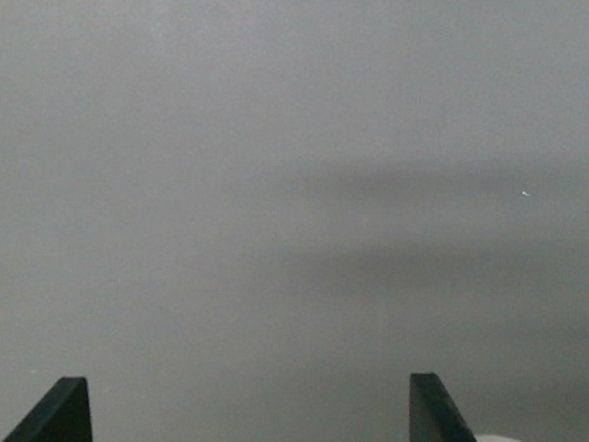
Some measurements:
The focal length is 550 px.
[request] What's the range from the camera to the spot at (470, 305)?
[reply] 57.7 cm
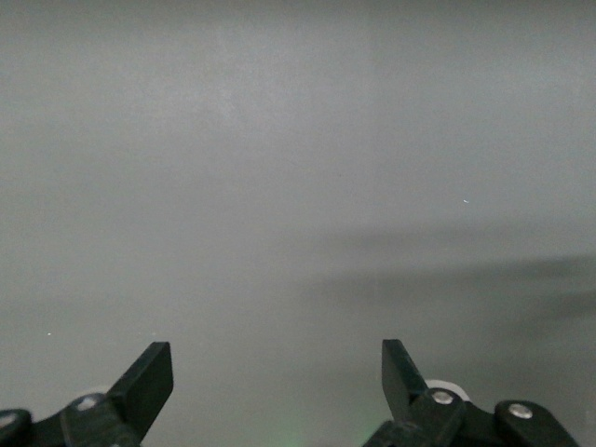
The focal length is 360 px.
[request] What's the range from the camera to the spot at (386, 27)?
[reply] 49.5 cm
